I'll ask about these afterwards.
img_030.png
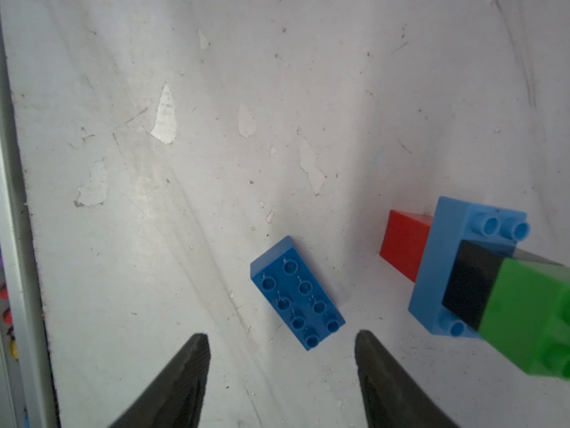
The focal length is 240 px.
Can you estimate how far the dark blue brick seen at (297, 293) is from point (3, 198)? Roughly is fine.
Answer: The segment joining point (3, 198) and the dark blue brick seen at (297, 293) has a length of 7 inches.
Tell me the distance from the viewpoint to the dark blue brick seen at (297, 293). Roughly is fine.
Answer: Seen from the camera, the dark blue brick seen at (297, 293) lies at a depth of 6 inches.
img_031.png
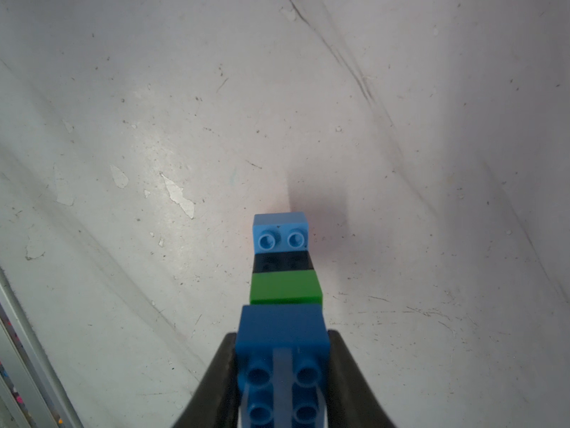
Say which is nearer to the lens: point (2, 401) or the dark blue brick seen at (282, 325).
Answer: Of the dark blue brick seen at (282, 325) and point (2, 401), the one nearer the lens is the dark blue brick seen at (282, 325).
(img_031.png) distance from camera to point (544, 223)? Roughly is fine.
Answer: Point (544, 223) lies at roughly 8 inches from the camera.
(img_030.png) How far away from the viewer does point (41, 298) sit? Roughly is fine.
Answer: From the lens, point (41, 298) is about 6 inches away.
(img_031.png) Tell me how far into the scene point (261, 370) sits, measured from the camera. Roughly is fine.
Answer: In camera coordinates, point (261, 370) has a depth of 3 inches.
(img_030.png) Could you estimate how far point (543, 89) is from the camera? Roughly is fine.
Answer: The z-distance from the camera to point (543, 89) is 6 inches.
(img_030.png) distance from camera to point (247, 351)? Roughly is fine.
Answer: Looking through the camera, point (247, 351) is about 7 inches away.
